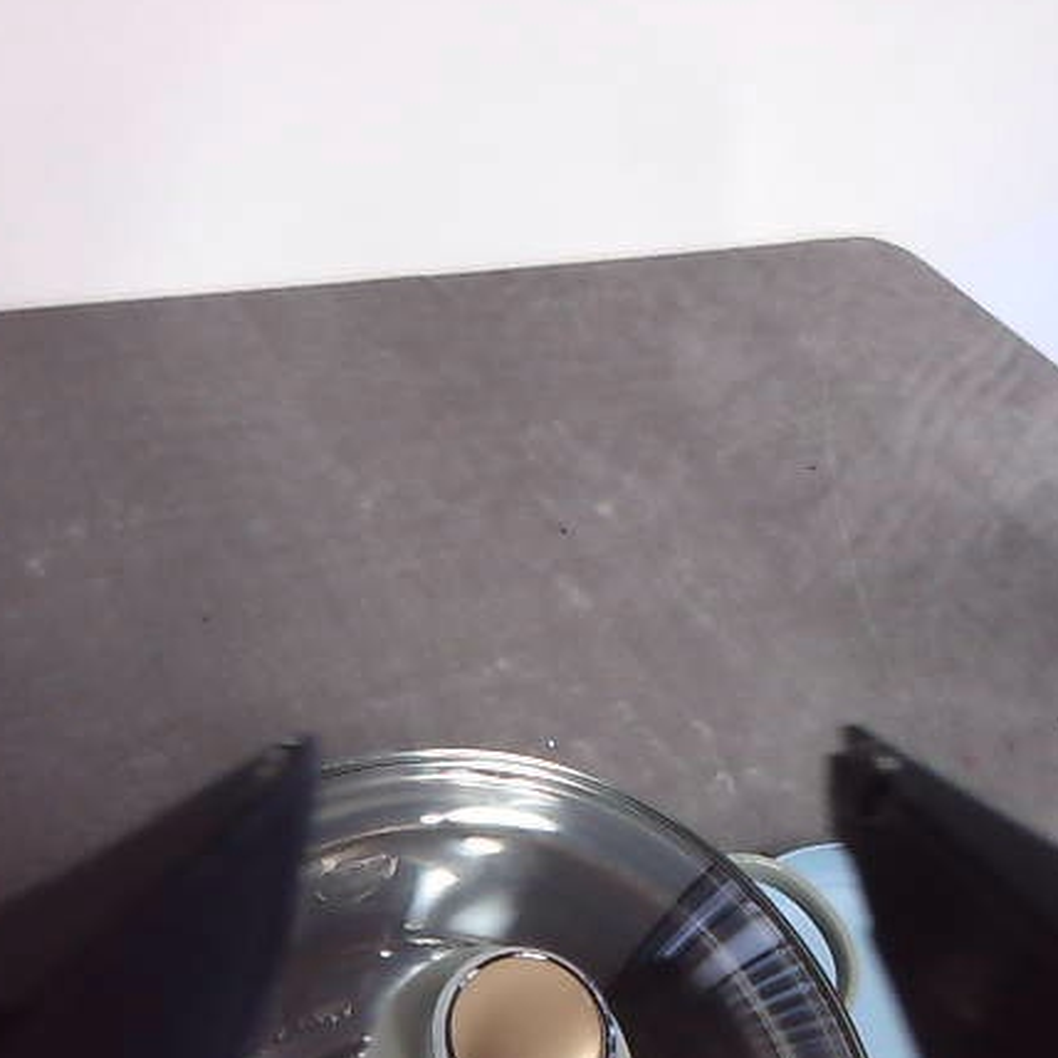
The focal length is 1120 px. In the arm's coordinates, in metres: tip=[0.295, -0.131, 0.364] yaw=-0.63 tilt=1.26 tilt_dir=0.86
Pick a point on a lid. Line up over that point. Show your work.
Lid: at (584, 940)
Spot straight below the gripper: below the picture
Gap right in the picture ≈ 0.063 m
Gap up in the picture ≈ 0.138 m
Picture right, in the arm's axes = (cos(yaw), sin(yaw)) = (cos(-0.63), sin(-0.63)) = (0.808, -0.589)
Picture up, in the arm's axes = (-sin(yaw), cos(yaw)) = (0.589, 0.808)
Move = gap right · picture right + gap up · picture up = 0.063 · (0.808, -0.589) + 0.138 · (0.589, 0.808) = (0.132, 0.074) m
Target = tip + move = (0.295, -0.131) + (0.132, 0.074) = (0.427, -0.057) m
Distance to move = √(0.132² + 0.074²) = 0.151 m
Lined up to begin with (within 0.02 m)? 0.151 ≥ 0.02, so no
